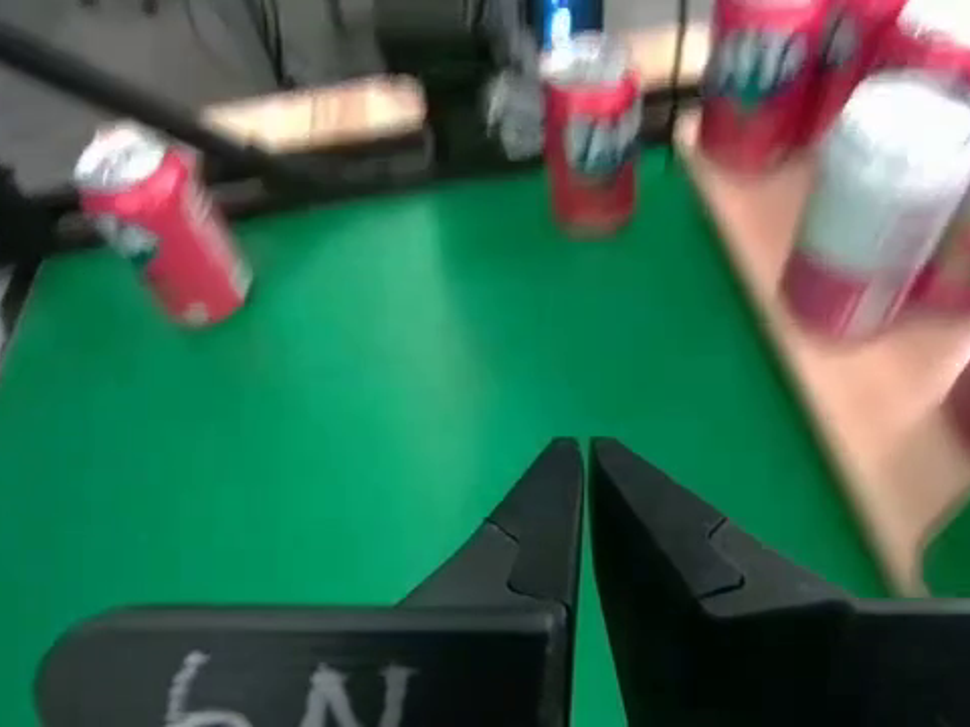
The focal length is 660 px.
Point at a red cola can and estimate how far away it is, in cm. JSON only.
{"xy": [587, 71], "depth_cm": 40.9}
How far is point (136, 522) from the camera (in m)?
0.377
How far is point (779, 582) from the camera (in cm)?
6.2
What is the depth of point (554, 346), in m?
0.429
